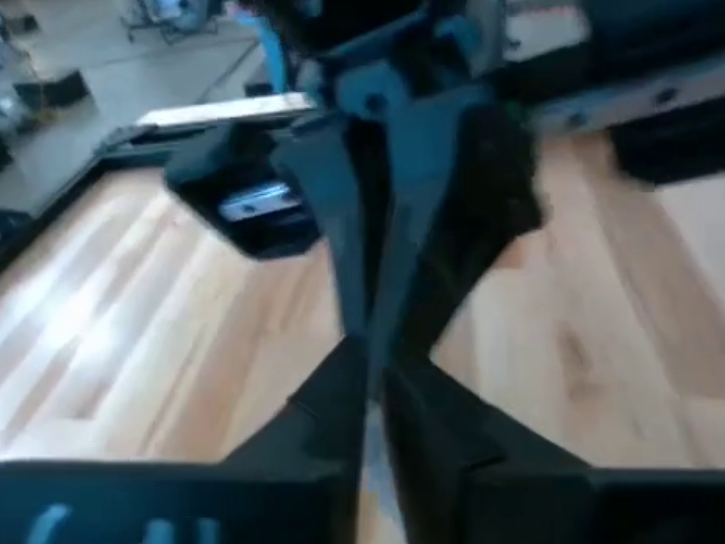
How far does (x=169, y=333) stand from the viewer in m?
0.339

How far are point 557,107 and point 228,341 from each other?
24.8cm

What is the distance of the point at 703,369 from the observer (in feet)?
0.840

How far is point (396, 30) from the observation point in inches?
5.94

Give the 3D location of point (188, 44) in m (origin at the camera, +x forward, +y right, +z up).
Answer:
(4.097, -1.440, 1.875)

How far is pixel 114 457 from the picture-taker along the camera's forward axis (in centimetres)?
26.7

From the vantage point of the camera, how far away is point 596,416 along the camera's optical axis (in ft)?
0.804

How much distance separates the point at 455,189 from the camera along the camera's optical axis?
135mm

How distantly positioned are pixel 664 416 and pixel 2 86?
171.31 inches

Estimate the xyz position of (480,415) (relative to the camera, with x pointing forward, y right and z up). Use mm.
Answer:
(72, 17, -20)

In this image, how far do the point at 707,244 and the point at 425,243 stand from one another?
0.915 ft

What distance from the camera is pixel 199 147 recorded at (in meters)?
0.189

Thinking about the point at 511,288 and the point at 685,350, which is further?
the point at 511,288

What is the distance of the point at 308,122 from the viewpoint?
0.550ft

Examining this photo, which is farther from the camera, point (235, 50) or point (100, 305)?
point (235, 50)

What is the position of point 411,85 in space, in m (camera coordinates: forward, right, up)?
(0.156, 0.015, 0.057)

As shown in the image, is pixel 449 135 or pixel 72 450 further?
pixel 72 450

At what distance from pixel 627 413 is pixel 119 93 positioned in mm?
3968

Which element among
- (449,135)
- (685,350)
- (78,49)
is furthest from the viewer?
(78,49)

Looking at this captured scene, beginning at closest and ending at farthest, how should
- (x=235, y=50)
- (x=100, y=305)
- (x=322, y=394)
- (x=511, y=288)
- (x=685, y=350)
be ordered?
(x=322, y=394)
(x=685, y=350)
(x=511, y=288)
(x=100, y=305)
(x=235, y=50)

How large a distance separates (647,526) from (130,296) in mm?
399

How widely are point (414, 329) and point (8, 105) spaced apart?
4.199 m

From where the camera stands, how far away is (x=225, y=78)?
3.232m
